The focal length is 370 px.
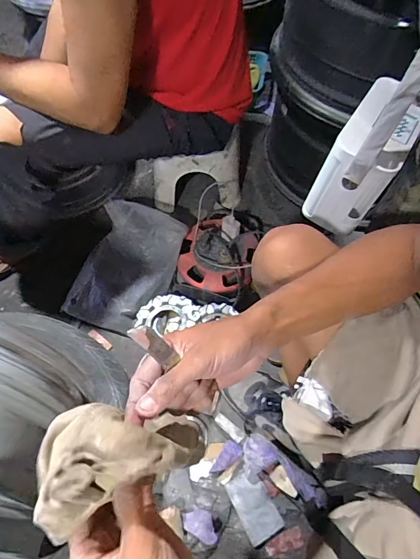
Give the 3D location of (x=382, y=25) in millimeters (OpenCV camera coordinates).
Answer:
(285, -418, 619)

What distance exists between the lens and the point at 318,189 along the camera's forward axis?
1.950ft

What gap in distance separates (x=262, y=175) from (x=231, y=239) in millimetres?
313

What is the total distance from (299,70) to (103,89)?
1.328ft

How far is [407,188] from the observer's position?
0.576 metres

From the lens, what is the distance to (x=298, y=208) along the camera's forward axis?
1.013 meters

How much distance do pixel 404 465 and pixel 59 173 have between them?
661 millimetres

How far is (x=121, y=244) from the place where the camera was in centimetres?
88.6

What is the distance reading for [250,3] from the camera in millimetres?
1154

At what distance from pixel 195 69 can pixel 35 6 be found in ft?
2.554

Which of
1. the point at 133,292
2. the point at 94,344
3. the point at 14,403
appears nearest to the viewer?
the point at 14,403

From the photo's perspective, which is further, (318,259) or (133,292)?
(133,292)

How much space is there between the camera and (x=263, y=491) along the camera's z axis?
70.1cm

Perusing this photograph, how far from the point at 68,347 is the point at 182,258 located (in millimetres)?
324

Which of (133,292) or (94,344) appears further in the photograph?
(133,292)

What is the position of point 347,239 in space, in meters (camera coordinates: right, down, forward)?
(0.235, -0.069, 0.631)

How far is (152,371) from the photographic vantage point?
333 mm

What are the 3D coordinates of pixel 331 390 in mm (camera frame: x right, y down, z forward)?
(162, 148, 488)

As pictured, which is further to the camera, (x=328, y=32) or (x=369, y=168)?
(x=328, y=32)

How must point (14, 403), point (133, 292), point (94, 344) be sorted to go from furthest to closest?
point (133, 292) > point (94, 344) > point (14, 403)

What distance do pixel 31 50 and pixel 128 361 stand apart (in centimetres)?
111.5

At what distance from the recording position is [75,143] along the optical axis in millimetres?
635

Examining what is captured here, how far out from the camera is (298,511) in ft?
2.233
